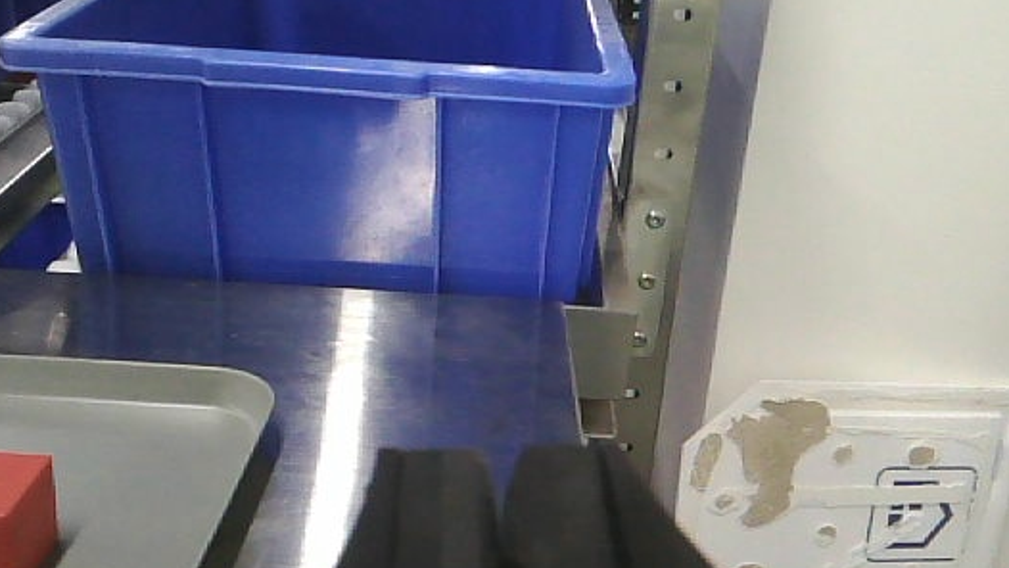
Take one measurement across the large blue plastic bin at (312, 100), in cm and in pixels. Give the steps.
Actual size: about 31.5 cm
Opposite edges: (40, 84), (611, 118)
Size in the image = sqrt((611 - 40)^2 + (118 - 84)^2) = 572 px
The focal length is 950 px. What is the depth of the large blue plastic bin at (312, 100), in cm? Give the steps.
Depth = focal length * actual size / size in the image = 950 * 31.5 / 572 = 52.3 cm
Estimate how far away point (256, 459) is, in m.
0.400
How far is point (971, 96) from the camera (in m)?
0.769
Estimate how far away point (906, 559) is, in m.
0.894
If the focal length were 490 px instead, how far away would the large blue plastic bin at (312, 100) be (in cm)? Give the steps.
Depth = focal length * actual size / size in the image = 490 * 31.5 / 572 = 27.0 cm
